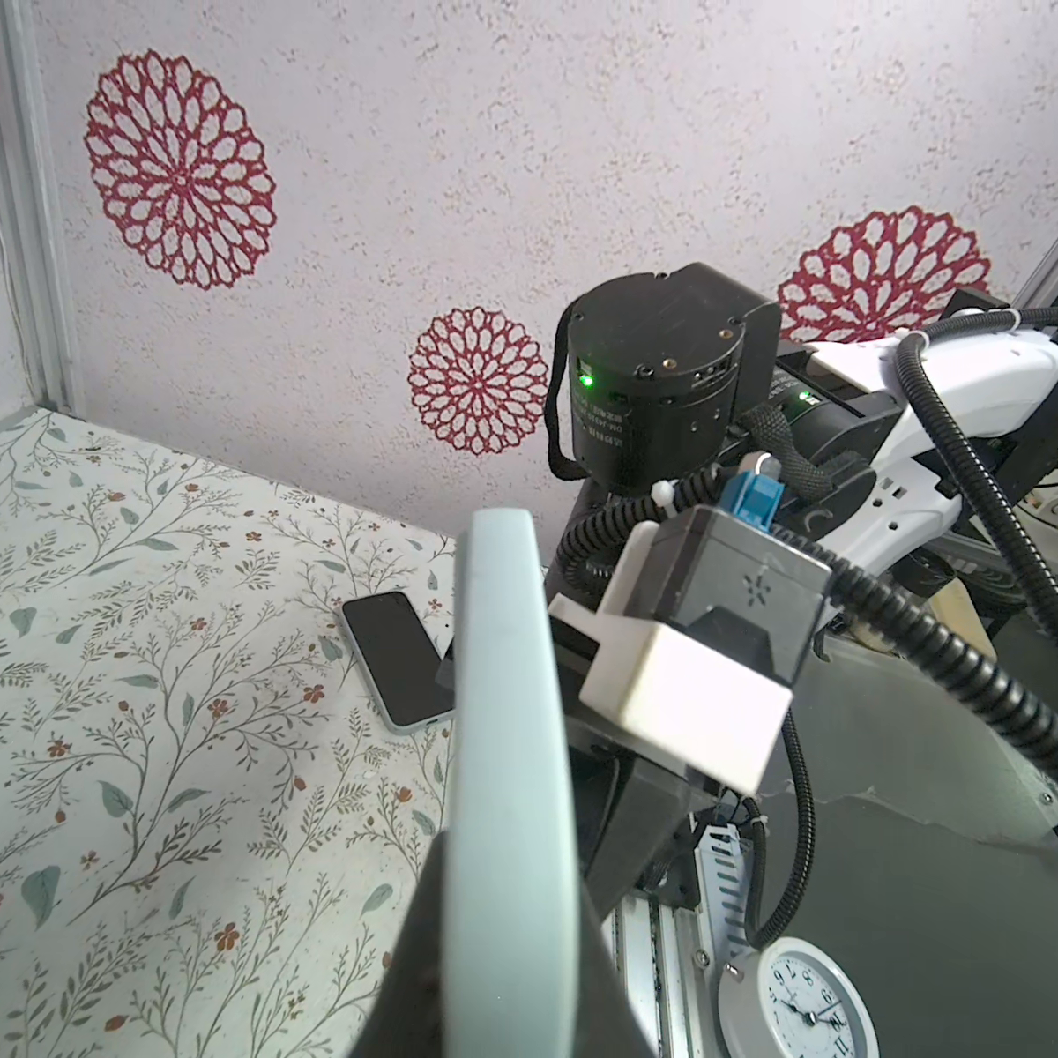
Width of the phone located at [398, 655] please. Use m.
0.070 meters.
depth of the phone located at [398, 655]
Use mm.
561 millimeters.
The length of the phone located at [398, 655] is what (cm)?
13.8 centimeters.
